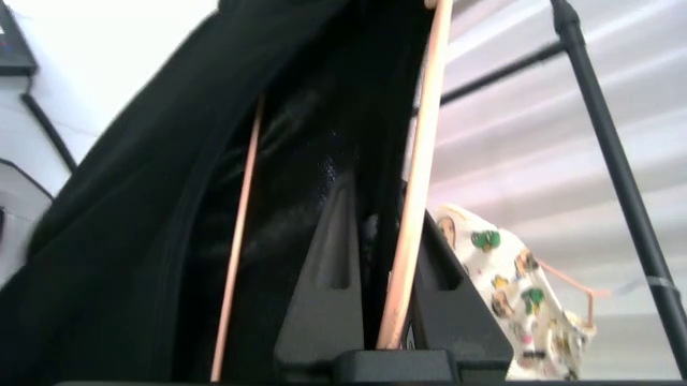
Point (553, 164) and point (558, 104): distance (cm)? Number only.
19.9
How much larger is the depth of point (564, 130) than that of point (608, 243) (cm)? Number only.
14.6
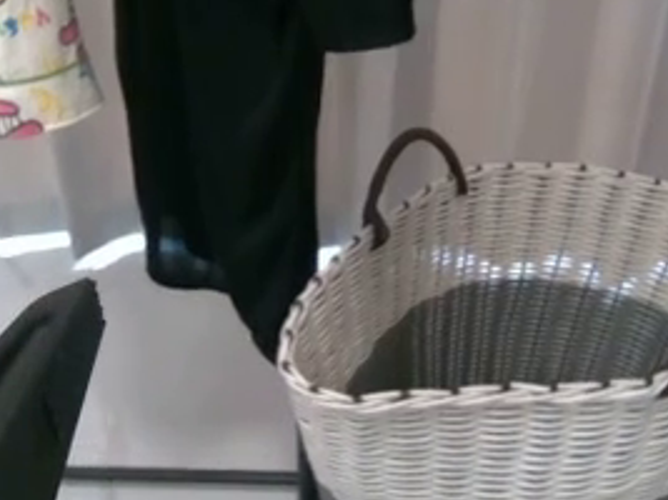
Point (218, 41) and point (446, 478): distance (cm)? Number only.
37.5
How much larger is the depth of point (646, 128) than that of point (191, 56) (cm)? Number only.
64.8
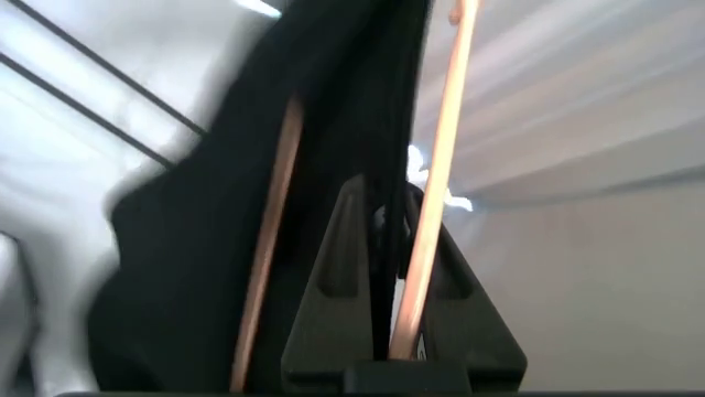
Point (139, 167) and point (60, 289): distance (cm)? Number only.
35.1
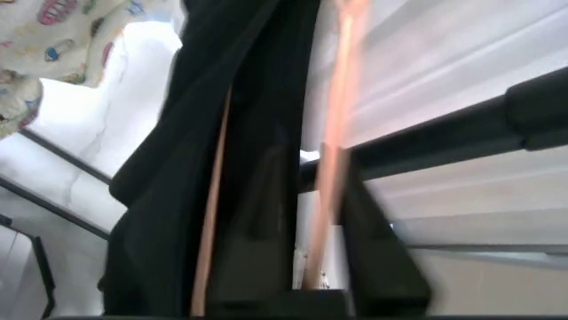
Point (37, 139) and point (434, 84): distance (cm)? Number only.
112.7
